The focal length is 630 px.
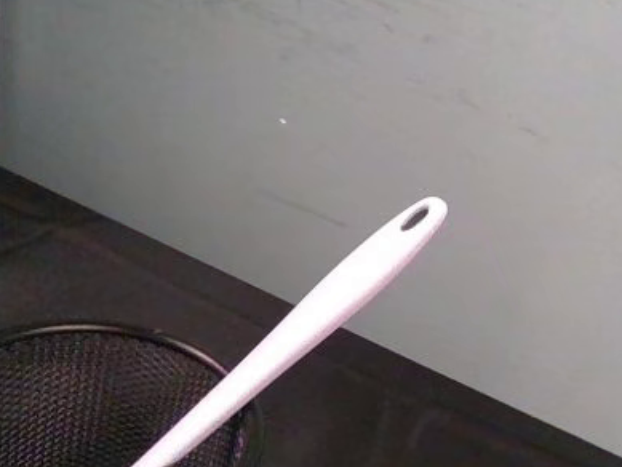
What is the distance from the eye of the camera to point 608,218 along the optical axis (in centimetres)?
64.1

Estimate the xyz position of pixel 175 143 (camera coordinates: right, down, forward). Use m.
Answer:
(-0.168, -0.112, 0.826)

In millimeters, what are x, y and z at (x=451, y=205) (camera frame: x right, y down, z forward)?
(159, -31, 704)

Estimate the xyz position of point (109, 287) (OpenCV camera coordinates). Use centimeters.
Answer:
(-12.6, 3.5, 40.9)

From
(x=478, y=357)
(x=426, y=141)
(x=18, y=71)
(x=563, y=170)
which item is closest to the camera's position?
(x=563, y=170)

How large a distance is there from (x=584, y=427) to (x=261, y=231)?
467 mm

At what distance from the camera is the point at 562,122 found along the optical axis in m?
0.636

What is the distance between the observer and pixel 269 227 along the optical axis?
0.805 meters

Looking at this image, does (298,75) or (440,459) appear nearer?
(440,459)

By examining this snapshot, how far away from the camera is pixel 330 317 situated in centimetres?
18.0

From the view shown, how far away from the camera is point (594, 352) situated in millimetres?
685

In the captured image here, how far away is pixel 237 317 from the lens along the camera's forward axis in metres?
0.414

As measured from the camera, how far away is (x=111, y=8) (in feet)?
2.661

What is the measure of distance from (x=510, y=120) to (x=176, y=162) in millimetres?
419

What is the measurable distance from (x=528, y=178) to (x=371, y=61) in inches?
8.32

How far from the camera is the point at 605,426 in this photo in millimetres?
704

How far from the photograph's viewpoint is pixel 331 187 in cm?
75.6

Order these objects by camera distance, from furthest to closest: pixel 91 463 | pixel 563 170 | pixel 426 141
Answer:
pixel 426 141 → pixel 563 170 → pixel 91 463

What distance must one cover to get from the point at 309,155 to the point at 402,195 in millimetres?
120

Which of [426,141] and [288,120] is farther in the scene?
[288,120]

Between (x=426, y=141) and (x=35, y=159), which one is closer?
(x=426, y=141)

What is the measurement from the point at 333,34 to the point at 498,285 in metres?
0.334

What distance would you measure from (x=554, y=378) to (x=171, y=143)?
1.817ft
